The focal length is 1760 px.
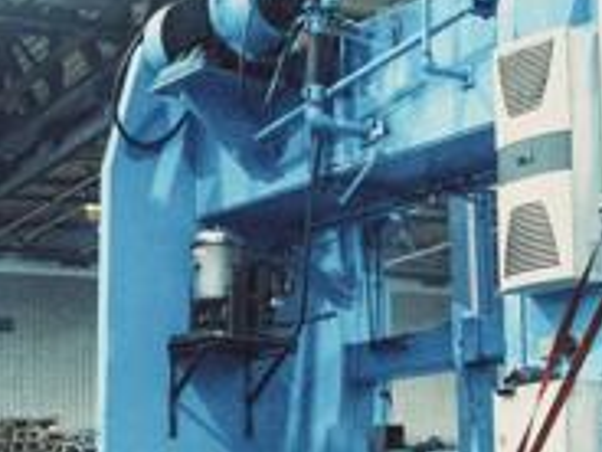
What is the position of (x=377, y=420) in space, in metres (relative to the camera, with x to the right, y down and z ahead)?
(0.31, 0.80, 7.18)

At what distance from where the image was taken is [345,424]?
708 cm

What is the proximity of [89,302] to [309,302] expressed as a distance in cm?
2760

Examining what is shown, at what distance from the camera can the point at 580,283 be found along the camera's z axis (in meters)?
4.60

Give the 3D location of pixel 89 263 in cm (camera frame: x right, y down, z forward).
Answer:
(-410, 74, 3414)

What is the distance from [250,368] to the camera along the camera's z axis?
7.07 metres

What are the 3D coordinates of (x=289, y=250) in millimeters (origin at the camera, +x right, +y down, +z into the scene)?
(-47, 101, 7179)

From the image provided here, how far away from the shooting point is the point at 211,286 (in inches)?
269

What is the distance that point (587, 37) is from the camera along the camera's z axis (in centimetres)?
488

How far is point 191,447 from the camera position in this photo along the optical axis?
6901 mm

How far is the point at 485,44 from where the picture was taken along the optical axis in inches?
228

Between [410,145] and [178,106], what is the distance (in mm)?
1347

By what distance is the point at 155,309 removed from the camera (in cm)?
695

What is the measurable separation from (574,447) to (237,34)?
2.63 meters

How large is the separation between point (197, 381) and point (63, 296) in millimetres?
27455

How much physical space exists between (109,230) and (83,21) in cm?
1142

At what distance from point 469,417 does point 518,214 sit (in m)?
2.09

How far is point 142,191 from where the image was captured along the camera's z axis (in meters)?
7.04
